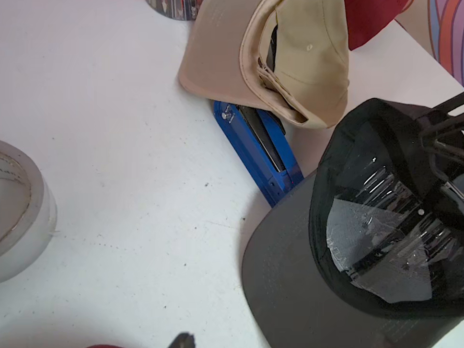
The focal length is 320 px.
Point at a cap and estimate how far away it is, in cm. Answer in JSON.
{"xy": [266, 51], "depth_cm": 38.4}
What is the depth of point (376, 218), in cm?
37.9
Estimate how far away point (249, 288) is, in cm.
30.9
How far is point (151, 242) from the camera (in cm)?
29.9
